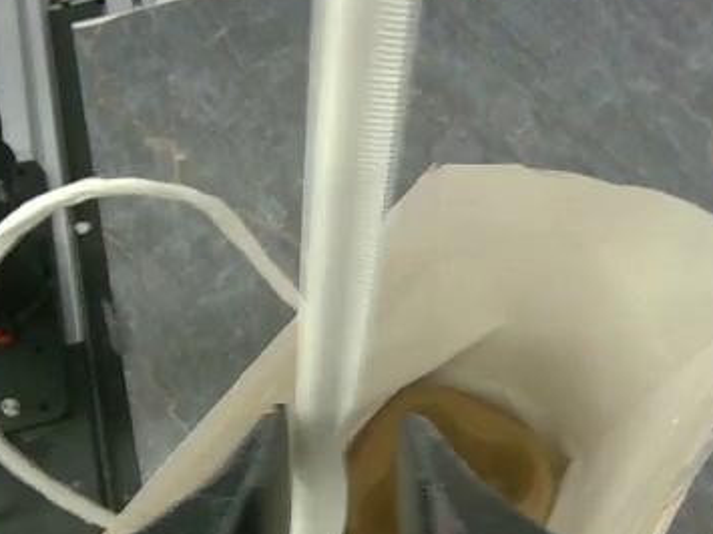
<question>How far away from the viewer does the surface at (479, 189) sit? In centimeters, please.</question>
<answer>25.5 cm</answer>
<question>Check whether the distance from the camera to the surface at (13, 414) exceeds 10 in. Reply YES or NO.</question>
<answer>YES</answer>
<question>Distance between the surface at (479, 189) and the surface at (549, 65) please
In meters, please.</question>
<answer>0.389 m</answer>
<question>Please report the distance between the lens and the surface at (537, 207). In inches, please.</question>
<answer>10.4 in</answer>
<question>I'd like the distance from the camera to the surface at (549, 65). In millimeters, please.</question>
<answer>607 mm</answer>
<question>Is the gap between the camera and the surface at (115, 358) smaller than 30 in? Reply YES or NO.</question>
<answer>YES</answer>
